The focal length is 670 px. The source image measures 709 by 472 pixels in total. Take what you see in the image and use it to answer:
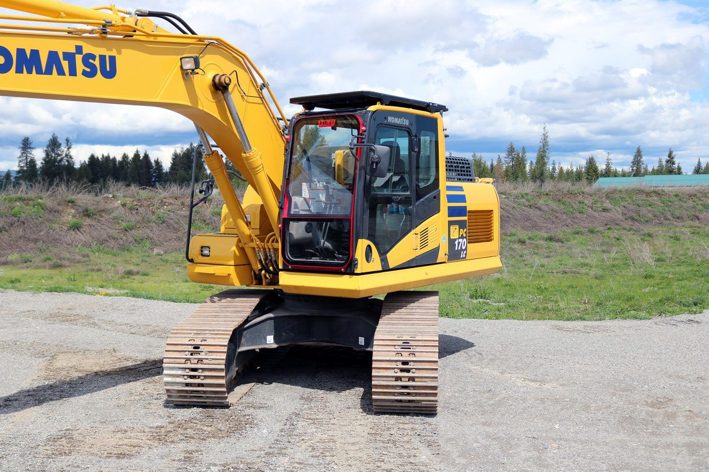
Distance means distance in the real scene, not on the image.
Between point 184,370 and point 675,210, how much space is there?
135 ft

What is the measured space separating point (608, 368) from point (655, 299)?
20.5 feet

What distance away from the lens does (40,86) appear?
577cm

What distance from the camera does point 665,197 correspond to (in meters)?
43.3

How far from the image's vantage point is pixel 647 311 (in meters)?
12.6

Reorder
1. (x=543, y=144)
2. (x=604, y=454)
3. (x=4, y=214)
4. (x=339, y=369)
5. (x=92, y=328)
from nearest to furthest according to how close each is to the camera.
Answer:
(x=604, y=454), (x=339, y=369), (x=92, y=328), (x=4, y=214), (x=543, y=144)

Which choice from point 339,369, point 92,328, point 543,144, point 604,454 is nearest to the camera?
point 604,454

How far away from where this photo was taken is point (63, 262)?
21.4 m

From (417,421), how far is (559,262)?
1672 cm

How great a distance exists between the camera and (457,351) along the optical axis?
939cm

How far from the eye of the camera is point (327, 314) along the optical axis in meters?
7.46

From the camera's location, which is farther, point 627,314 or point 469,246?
point 627,314

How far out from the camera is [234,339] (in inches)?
279

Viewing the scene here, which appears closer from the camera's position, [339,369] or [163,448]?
[163,448]

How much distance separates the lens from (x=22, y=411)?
6504 mm

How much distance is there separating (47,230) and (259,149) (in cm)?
2008

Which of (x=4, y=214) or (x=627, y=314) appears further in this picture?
(x=4, y=214)

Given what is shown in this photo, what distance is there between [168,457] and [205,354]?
1408 mm

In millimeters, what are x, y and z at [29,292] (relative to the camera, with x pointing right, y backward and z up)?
(-7049, -14453, -1237)

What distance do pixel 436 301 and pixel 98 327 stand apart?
6.11m

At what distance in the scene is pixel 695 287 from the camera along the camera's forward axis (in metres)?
15.3

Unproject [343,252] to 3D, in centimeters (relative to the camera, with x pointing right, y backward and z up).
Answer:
(-11, -676, -17)

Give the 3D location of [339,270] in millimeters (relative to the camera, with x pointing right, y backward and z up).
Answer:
(-151, -6699, -346)
